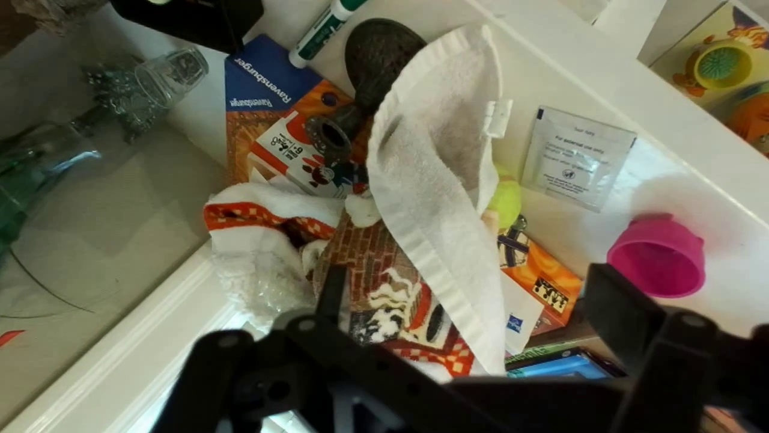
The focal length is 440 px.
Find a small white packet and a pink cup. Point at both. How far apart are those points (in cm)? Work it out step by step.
Small white packet: at (577, 157), depth ≈ 31.3 cm
Pink cup: at (658, 255), depth ≈ 31.9 cm
Gap across the image ≈ 9.3 cm
Depth gap = 31.9 - 31.3 = 0.6 cm
Straight-line distance = √(gap across the image² + depth gap²) = √(9.3² + 0.6²) = 9.3 cm
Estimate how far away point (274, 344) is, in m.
0.114
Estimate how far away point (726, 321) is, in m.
0.344
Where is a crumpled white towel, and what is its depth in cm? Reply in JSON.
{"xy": [426, 151], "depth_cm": 28.3}
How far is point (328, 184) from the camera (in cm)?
35.3
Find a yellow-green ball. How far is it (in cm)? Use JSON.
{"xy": [506, 198], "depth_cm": 32.6}
